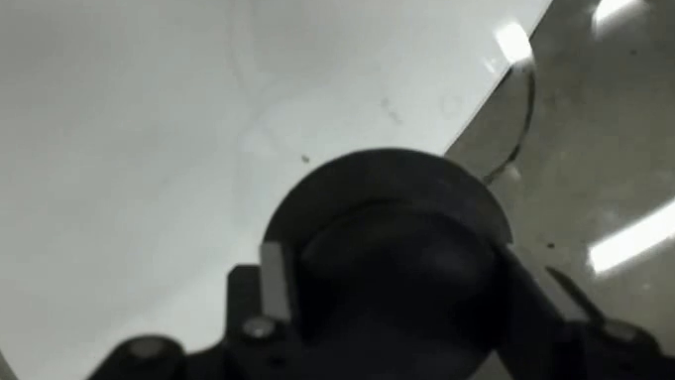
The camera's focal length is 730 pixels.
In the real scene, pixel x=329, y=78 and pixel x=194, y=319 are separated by 5.0 inches, point to point.
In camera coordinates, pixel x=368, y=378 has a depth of 6.0 inches.
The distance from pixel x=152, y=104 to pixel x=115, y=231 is 2.3 inches.
